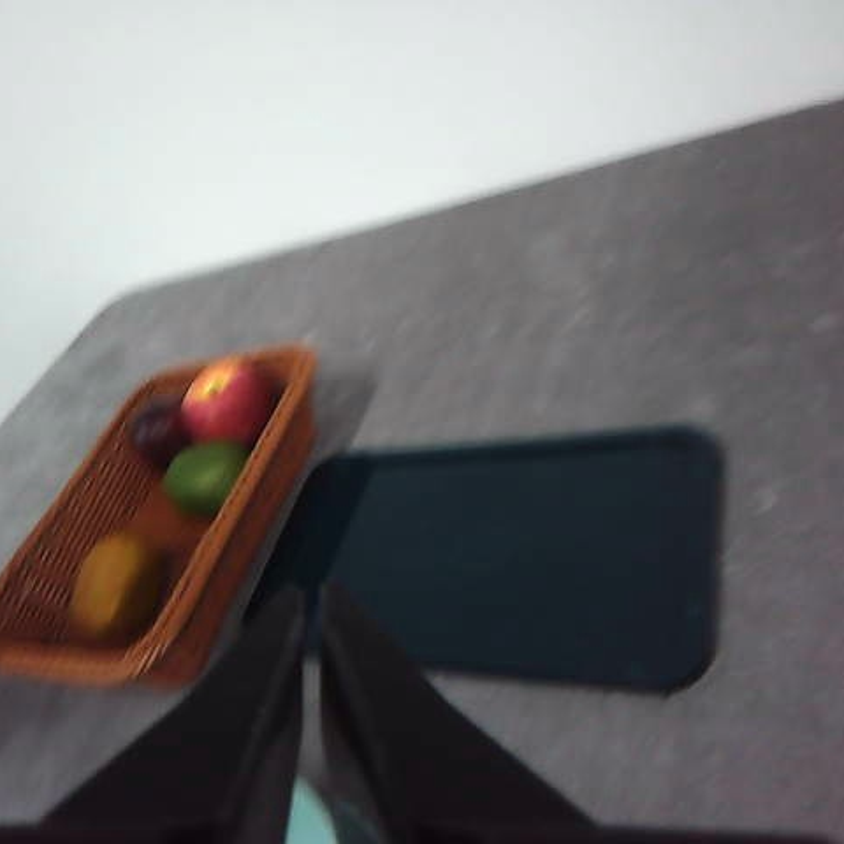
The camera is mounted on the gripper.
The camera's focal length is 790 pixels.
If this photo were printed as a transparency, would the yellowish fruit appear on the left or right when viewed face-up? left
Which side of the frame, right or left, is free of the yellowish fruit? right
